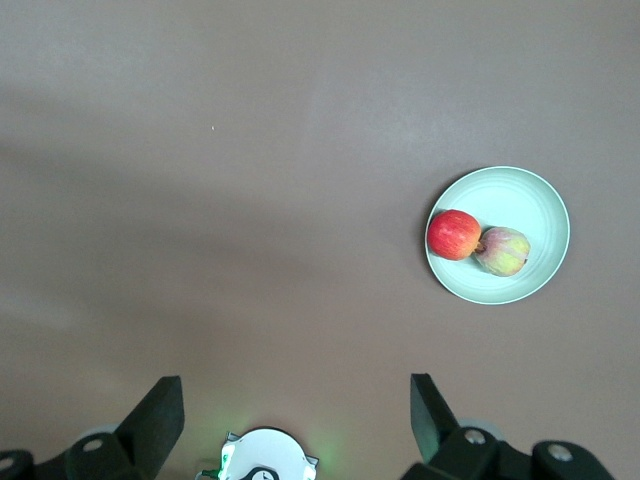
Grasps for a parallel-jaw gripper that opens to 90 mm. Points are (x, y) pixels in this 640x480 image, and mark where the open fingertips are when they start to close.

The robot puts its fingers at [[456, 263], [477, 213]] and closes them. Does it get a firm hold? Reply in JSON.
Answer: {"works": true}

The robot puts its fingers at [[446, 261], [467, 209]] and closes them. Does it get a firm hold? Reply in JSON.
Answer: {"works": true}

